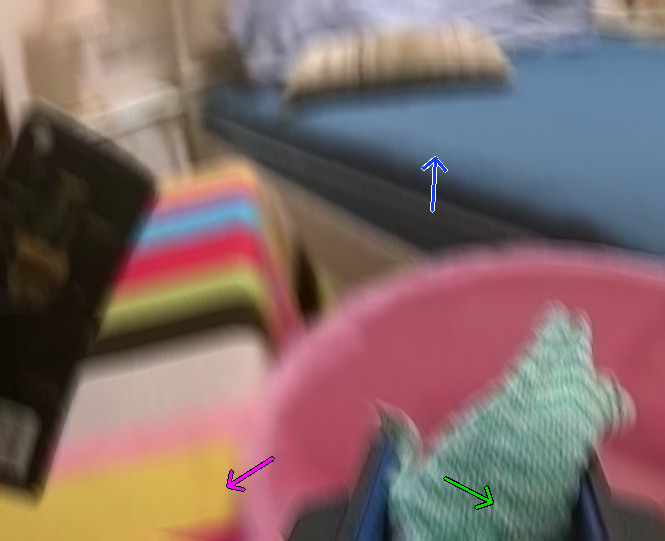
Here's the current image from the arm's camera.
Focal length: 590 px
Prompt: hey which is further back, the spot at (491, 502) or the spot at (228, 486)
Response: the spot at (228, 486)

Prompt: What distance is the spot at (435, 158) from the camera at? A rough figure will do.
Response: 94 cm

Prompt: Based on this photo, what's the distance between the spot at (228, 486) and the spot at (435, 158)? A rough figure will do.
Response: 79 cm

